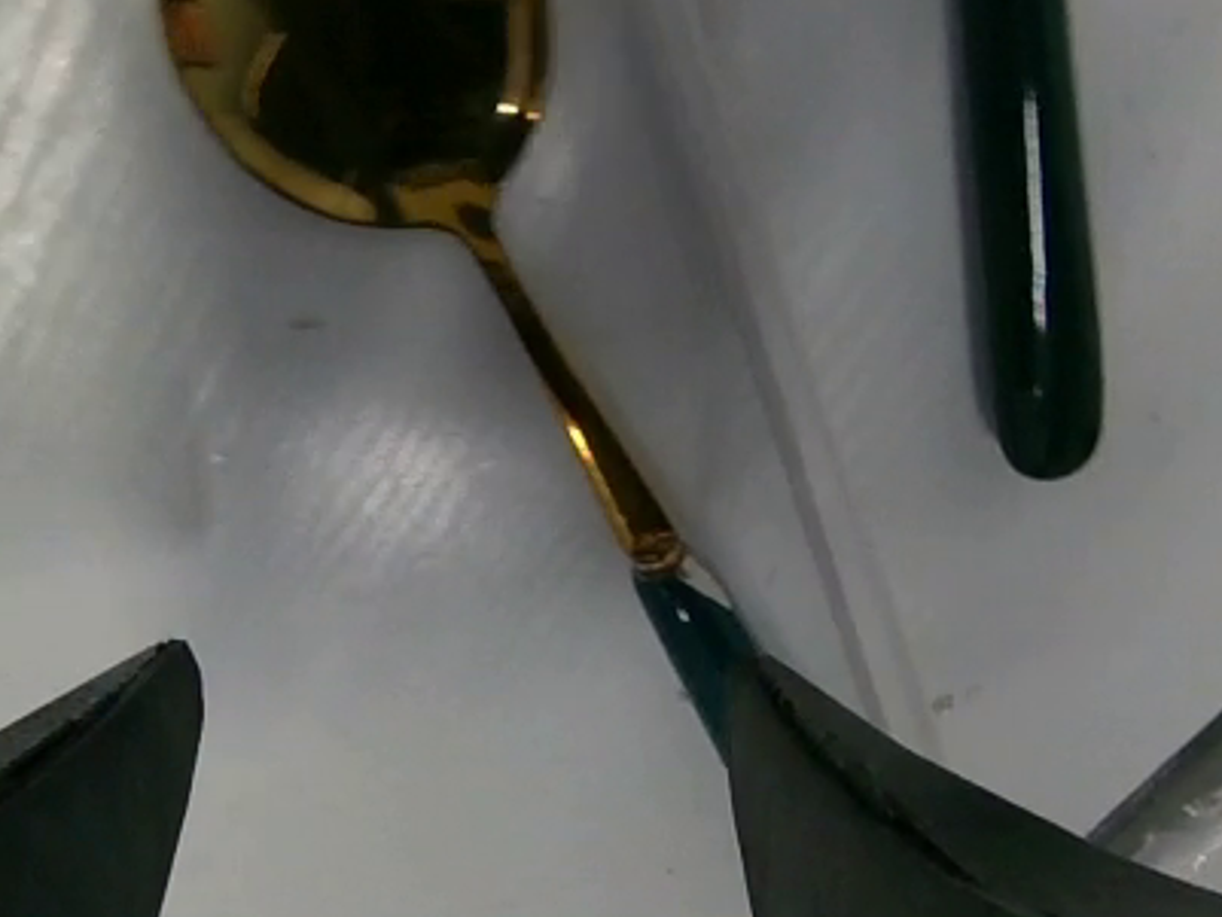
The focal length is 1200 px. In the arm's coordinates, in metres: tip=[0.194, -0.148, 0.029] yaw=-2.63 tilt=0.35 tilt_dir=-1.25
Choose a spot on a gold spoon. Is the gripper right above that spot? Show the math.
Gold spoon: at (358, 22)
Spot straight below the gripper: (453, 566)
Offset right in the image ~ -0.008 m
Offset up in the image ~ 0.073 m
Image right, in the arm's axes = (cos(yaw), sin(yaw)) = (cos(-2.63), sin(-2.63)) = (-0.872, -0.490)
Image up, in the arm's axes = (-sin(yaw), cos(yaw)) = (0.490, -0.872)
Move = offset right * image right + offset up * image up = -0.008 * (-0.872, -0.490) + 0.073 * (0.490, -0.872) = (0.043, -0.060) m
New position = tip + move = (0.194, -0.148) + (0.043, -0.060) = (0.237, -0.208) m
Distance to move = sqrt(0.043**2 + (-0.060)**2) = 0.074 m
Lined up (within 0.02 m)? 0.074 >= 0.02, so no
